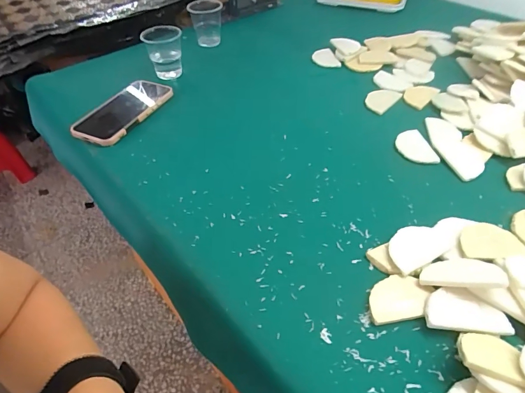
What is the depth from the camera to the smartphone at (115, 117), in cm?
58.2
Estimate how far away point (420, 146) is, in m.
0.499
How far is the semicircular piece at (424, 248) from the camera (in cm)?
38.3
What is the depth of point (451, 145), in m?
0.506
